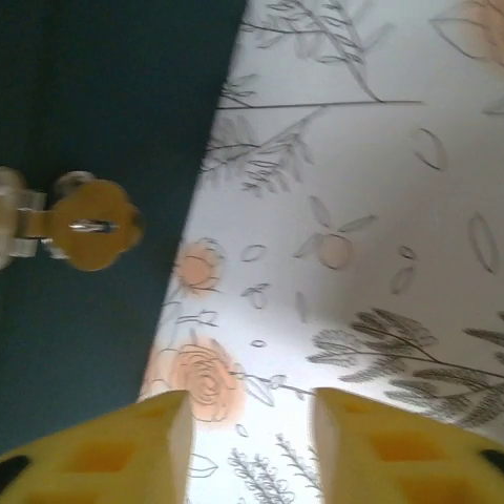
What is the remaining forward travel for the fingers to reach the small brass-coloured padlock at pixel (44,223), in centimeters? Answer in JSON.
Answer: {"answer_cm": 1.3}
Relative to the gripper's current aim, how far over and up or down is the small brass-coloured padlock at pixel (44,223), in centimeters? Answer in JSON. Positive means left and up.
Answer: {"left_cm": 4.5, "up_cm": 4.0}
